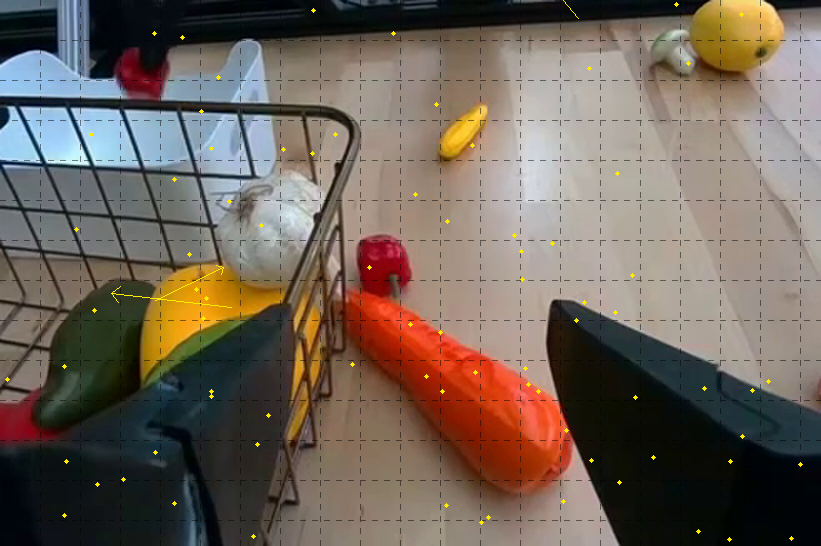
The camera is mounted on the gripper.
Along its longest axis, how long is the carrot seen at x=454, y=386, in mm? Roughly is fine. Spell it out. one hundred twenty-two millimetres
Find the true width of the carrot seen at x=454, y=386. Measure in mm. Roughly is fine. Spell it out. thirty-nine millimetres
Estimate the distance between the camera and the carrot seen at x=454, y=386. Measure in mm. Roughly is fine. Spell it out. two hundred thirty-two millimetres
